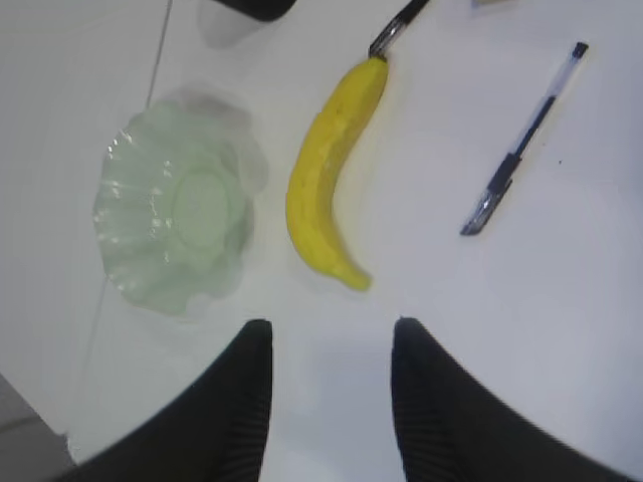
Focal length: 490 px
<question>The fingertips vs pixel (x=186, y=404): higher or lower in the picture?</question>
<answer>higher</answer>
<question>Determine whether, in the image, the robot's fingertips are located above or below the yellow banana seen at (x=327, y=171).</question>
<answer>below</answer>
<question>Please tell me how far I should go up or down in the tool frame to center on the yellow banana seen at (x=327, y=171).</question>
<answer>3.4 cm down</answer>
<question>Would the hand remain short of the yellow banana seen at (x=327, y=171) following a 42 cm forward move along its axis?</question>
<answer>nope</answer>
